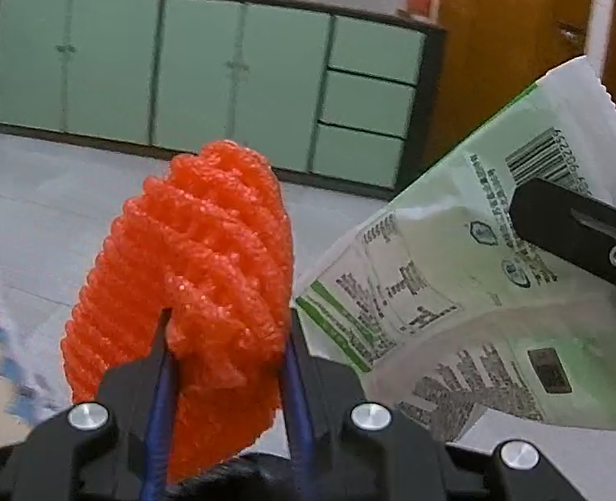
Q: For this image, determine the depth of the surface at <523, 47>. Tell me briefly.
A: I'd estimate 2.26 metres.
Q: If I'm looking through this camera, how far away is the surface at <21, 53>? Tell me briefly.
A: That's 1.96 metres.
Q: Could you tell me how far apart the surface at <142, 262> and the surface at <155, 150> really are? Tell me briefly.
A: I get 2.18 metres.
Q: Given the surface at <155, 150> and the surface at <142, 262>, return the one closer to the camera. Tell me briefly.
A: The surface at <142, 262>, by the look of it.
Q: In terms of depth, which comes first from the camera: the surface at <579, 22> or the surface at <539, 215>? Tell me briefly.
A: The surface at <539, 215> is in front.
